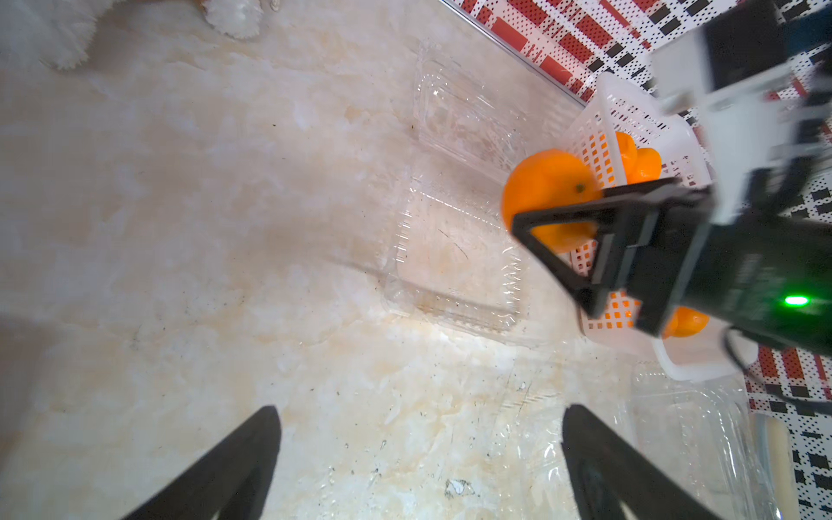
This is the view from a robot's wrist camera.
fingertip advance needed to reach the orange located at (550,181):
14 centimetres
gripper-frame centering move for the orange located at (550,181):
right: 9 centimetres and up: 4 centimetres
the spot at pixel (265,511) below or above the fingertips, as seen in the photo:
below
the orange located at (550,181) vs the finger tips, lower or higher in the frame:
higher
